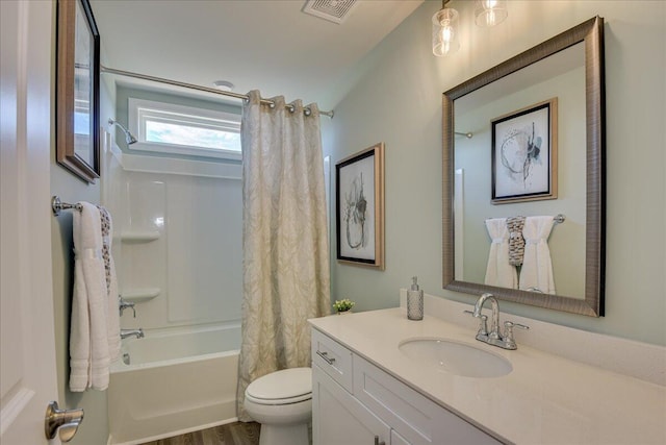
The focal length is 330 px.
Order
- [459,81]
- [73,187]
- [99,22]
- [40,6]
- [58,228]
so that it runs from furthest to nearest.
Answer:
[99,22] > [459,81] > [73,187] > [58,228] > [40,6]

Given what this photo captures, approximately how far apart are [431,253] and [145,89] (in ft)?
8.78

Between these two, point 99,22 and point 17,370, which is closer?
point 17,370

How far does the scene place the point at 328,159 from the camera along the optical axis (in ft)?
8.98

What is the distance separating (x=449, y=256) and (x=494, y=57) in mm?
860

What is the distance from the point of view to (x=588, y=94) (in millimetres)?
1006

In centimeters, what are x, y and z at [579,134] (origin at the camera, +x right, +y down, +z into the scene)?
(78, -28, 104)

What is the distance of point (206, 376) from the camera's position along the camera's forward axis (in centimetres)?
212

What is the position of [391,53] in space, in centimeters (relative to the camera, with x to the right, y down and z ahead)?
(35, -101, 194)

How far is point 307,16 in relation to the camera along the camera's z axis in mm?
1752

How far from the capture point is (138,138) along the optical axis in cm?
279

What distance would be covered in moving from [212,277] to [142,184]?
101cm

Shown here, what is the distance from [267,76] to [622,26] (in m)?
2.04

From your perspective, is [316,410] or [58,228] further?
[316,410]

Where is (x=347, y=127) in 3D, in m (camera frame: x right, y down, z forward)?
(0.11, -0.71, 2.45)

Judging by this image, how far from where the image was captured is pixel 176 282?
288 cm

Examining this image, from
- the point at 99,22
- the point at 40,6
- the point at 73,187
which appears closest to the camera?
the point at 40,6

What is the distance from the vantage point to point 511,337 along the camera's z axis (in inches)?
45.2

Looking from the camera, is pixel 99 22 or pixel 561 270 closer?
pixel 561 270

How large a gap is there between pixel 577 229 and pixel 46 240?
1.40 m

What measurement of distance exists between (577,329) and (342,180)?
5.67 ft

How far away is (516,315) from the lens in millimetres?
1216

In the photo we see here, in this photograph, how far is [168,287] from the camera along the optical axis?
2.85 m
